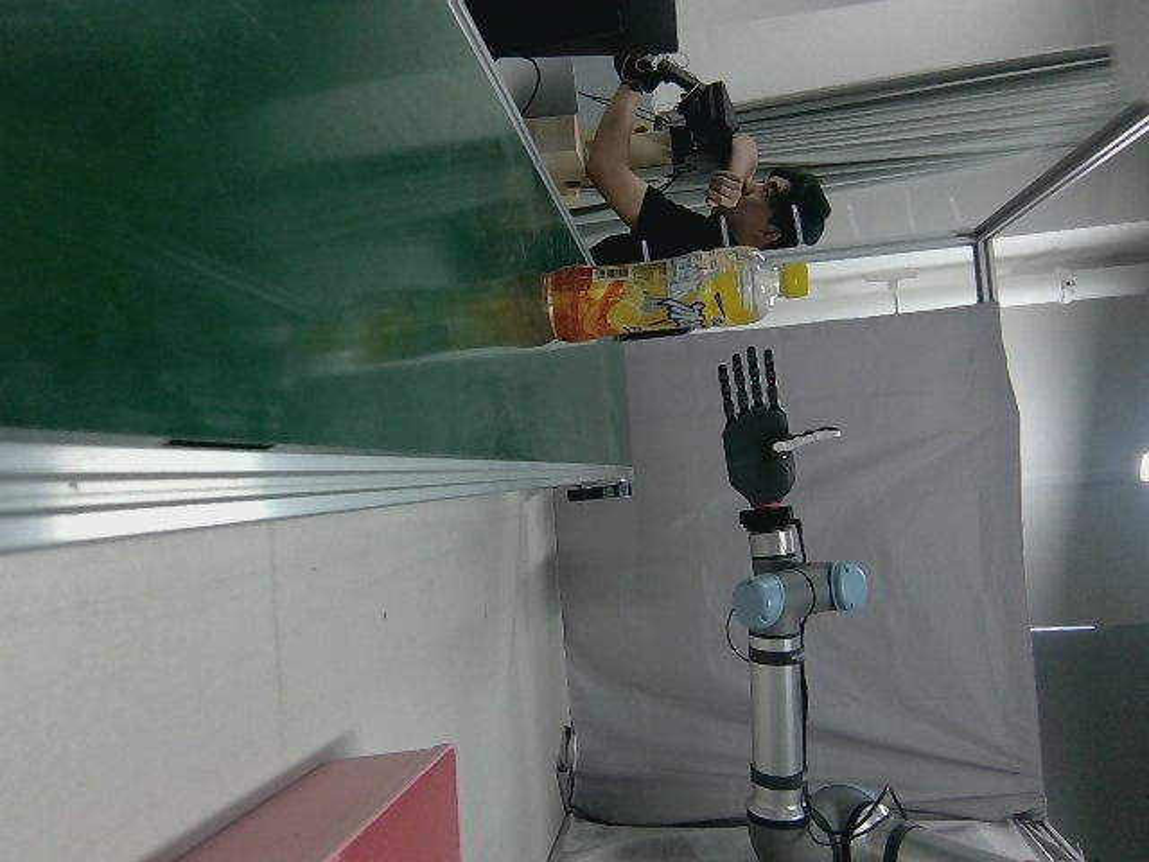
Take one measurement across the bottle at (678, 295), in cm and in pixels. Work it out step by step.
Physical size ≈ 6.5 cm
Edge pixels: (674, 257), (682, 328)
Apparent size = √((682 - 674)² + (328 - 257)²) = 71 px
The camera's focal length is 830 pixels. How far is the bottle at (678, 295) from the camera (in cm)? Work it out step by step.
Distance from the camera = focal length × physical size / apparent size = 830 × 6.5 / 71 = 76.0 cm
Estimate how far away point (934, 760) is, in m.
1.633
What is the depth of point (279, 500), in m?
0.226
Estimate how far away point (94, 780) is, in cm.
42.0
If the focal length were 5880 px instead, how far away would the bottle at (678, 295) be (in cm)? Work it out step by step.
Distance from the camera = focal length × physical size / apparent size = 5880 × 6.5 / 71 = 538.3 cm
